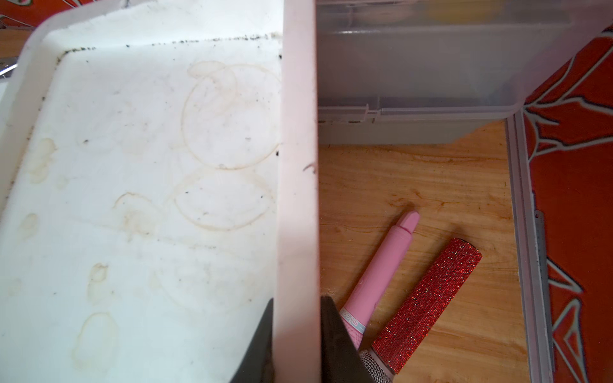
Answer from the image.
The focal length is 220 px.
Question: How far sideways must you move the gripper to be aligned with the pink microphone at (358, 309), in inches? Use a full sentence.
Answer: The TCP must translate sideways to align with the pink microphone at (358, 309), by 2.9 in to the right.

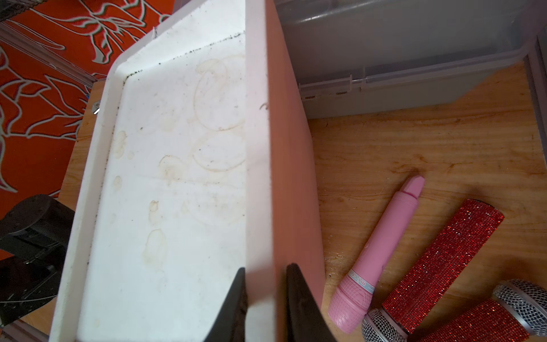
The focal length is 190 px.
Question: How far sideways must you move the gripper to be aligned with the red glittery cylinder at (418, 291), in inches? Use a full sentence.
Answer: The TCP must translate sideways to align with the red glittery cylinder at (418, 291), by 7.6 in to the right.

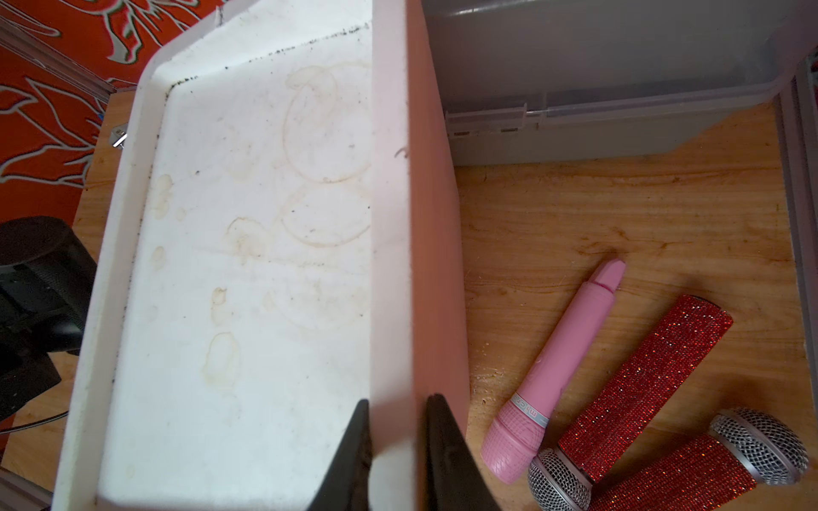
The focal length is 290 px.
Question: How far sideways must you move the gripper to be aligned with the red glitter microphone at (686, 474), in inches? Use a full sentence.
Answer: The TCP must translate sideways to align with the red glitter microphone at (686, 474), by 9.5 in to the right.

